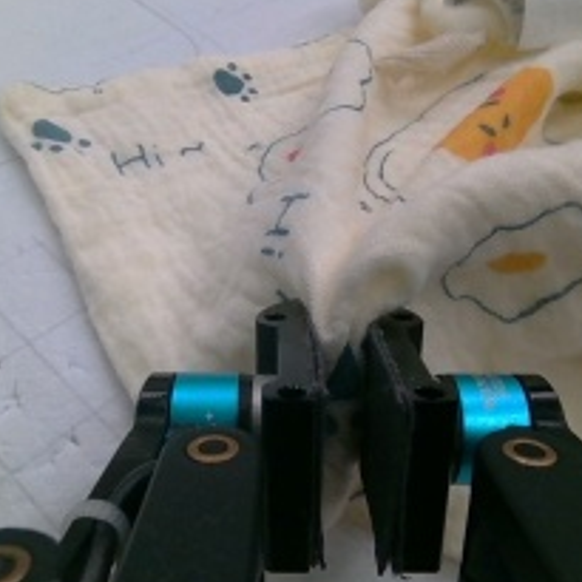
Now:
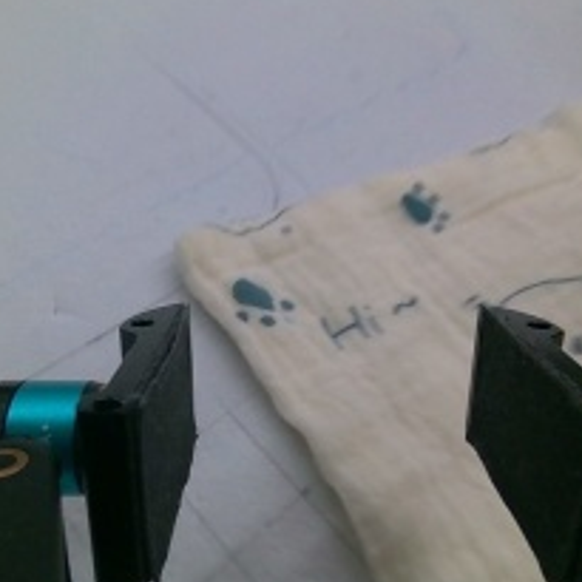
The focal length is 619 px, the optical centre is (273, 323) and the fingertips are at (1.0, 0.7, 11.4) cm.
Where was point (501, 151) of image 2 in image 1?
[315, 47]
